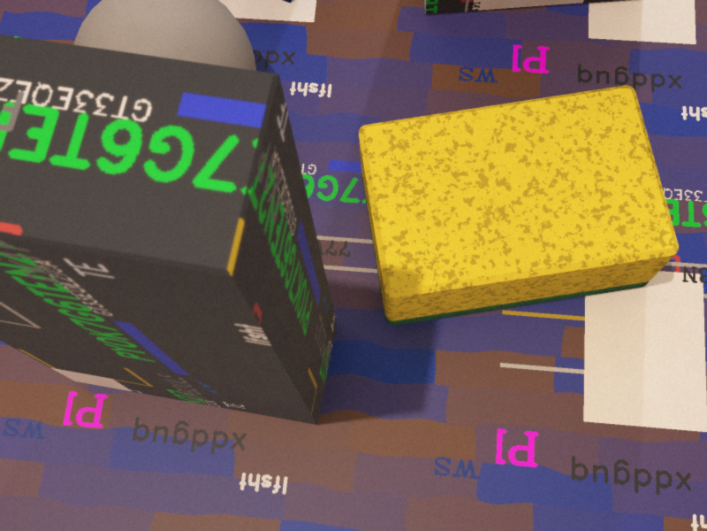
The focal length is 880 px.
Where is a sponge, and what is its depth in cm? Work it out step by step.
Location: (513, 204)
Endpoints: (370, 226), (660, 182)
Apparent size = √((660 - 370)² + (226 - 182)²) = 293 px
Real size ≈ 9.9 cm
Depth = focal length · real size / apparent size = 880 · 9.9 / 293 = 29.7 cm
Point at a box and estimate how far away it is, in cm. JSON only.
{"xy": [159, 229], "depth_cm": 14.8}
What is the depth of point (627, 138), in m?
0.30
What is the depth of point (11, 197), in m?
0.15
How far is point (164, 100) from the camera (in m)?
0.15
